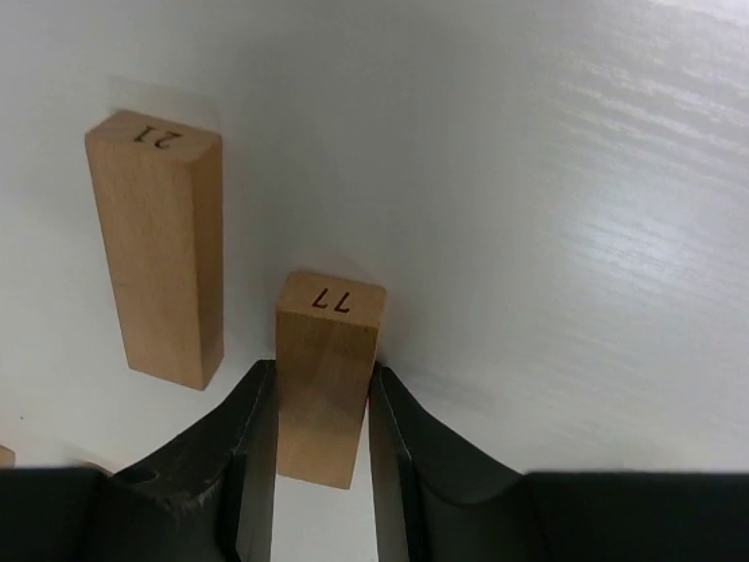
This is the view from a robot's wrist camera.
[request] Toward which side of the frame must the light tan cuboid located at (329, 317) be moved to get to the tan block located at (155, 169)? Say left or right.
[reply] left
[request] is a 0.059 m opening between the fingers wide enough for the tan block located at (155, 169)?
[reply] yep
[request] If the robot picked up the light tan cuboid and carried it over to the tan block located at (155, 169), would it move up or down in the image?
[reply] up
